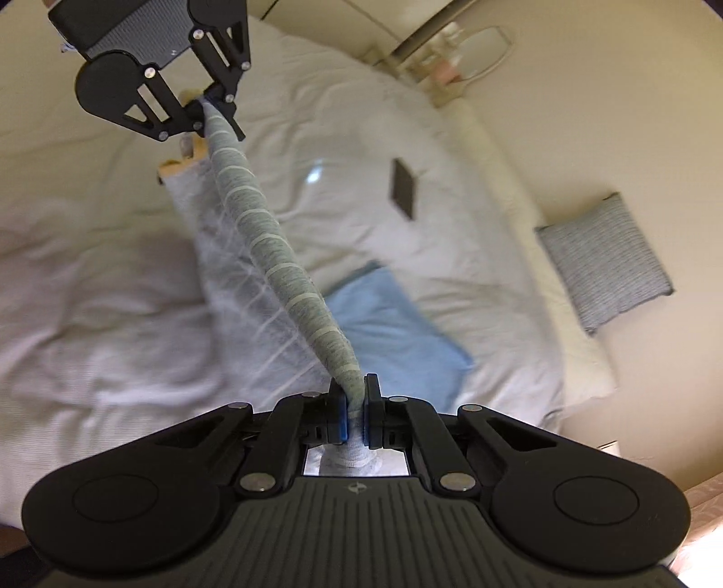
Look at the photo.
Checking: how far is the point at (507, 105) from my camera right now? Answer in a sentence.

Relative to the camera, the point at (507, 105) sits at a depth of 134.8 centimetres.

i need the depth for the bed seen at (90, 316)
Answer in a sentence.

The photo places the bed seen at (90, 316) at a depth of 26.6 centimetres.

